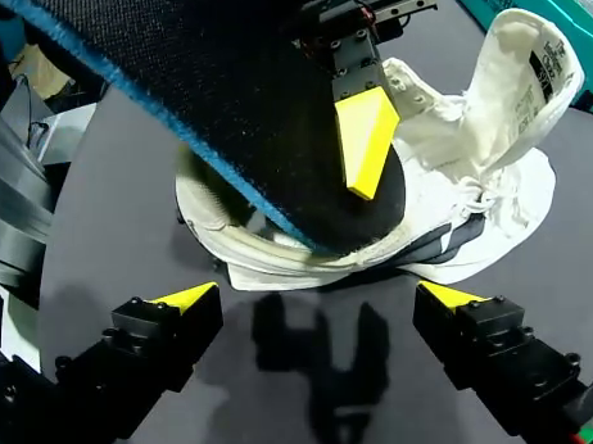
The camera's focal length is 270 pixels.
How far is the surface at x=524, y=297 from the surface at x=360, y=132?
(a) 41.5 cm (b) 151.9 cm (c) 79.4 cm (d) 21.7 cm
d
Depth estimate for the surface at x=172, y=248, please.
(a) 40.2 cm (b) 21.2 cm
b
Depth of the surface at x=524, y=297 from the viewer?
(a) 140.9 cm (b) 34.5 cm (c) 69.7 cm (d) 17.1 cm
d
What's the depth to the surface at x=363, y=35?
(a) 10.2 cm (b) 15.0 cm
a
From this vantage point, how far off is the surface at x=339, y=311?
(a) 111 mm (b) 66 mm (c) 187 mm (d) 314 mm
c
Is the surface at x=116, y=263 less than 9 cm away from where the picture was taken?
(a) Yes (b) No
b
